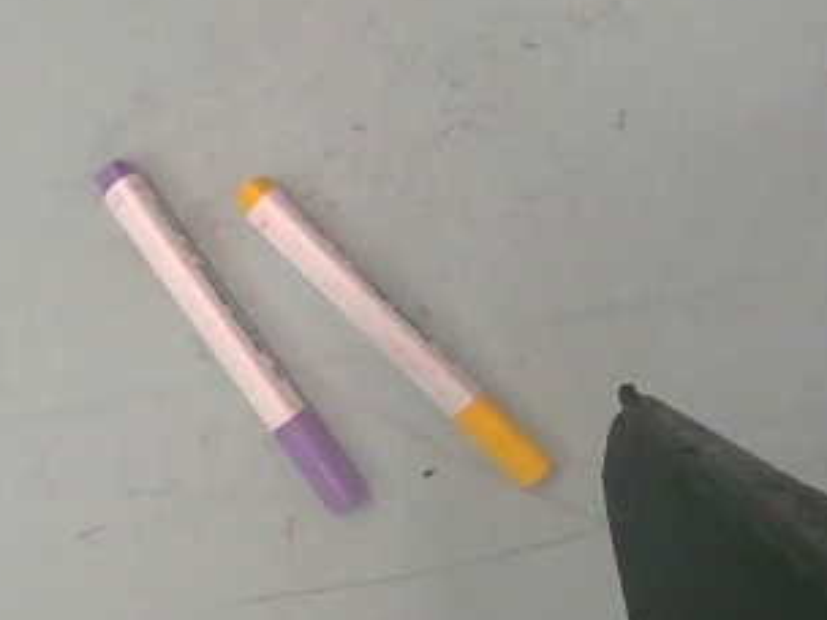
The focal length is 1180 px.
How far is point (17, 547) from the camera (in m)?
0.336
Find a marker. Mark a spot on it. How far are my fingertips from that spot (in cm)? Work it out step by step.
Where the fingertips would meet: at (277, 416), depth ≈ 14.9 cm
Marker: at (292, 425), depth ≈ 33.8 cm
Forward = object depth - fingertip depth = 33.8 - 14.9 = 18.9 cm
Right of the fingertips ≈ 0.2 cm
Down from the fingertips ≈ 2.4 cm
Distance = √(forward² + right² + down²) = √(18.9² + 0.2² + 2.4²) = 19.1 cm
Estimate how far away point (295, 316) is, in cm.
35.4
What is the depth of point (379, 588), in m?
0.343
